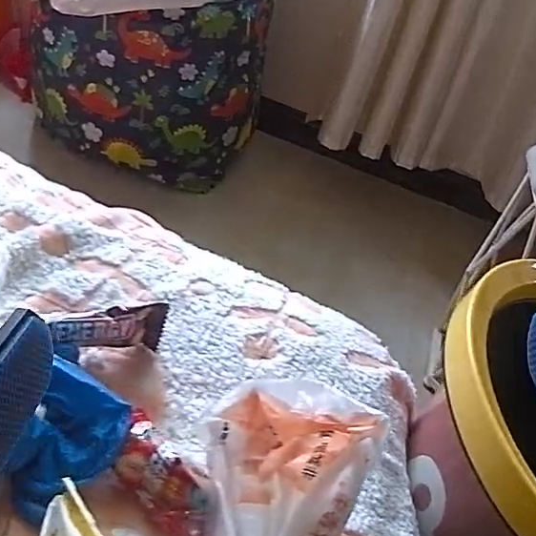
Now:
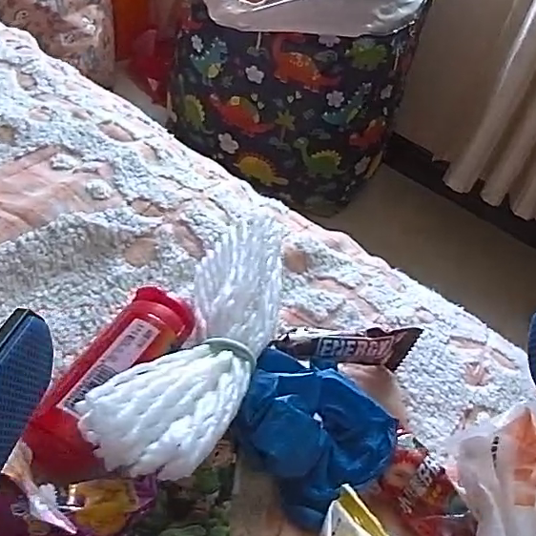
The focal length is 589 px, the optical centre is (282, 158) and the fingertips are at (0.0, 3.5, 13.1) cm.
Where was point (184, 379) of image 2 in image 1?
out of view
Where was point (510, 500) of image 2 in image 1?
[237, 496]
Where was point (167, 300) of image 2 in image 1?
out of view
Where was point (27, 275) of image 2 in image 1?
out of view
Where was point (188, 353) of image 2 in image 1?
out of view
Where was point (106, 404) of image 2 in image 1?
out of view
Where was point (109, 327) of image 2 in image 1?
out of view
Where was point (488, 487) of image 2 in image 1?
[220, 481]
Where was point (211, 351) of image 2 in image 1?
out of view
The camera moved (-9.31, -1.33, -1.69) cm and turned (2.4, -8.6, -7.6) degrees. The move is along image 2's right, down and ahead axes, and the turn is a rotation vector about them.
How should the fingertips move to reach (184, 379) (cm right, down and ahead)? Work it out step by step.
Match in image 1: out of view, so can't triangulate
Depth ≈ 19.0 cm
Right of the camera ≈ -3.4 cm
Down from the camera ≈ 7.6 cm
From the fingertips = (right, down, depth) − fingertips = (-3.4, 7.6, 19.0) − (0.0, 3.5, 13.1) = (-3.4, 4.1, 5.9) cm
Would closing now pinch that exact spot? no
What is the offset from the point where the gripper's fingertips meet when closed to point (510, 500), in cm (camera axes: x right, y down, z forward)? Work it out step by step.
Match in image 1: (237, 496)
Lens distortion: too large to triangulate
Depth ≈ 18.7 cm
Right of the camera ≈ 8.8 cm
Down from the camera ≈ 13.2 cm
From the fingertips = (right, down, depth) − fingertips = (8.8, 13.2, 18.7) − (0.0, 3.5, 13.1) = (8.8, 9.7, 5.6) cm
Would closing now pinch that exact spot? no
